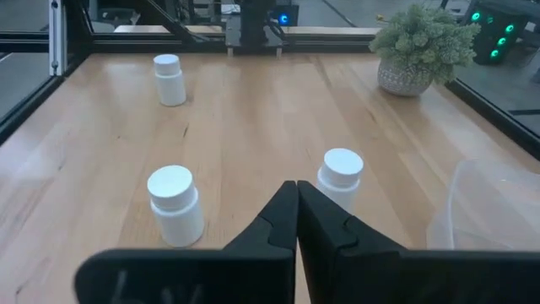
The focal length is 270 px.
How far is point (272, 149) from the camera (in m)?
0.364
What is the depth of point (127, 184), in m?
0.307
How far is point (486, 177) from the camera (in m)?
0.343
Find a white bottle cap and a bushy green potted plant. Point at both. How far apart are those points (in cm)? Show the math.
White bottle cap: pixel (342, 167), depth: about 24.6 cm
Bushy green potted plant: pixel (423, 45), depth: about 40.4 cm
Offset across the image: about 23.9 cm
Depth offset = 40.4 - 24.6 = 15.8 cm
Distance = sqrt(offset across the image^2 + depth offset^2) = sqrt(23.9^2 + 15.8^2) = 28.7 cm
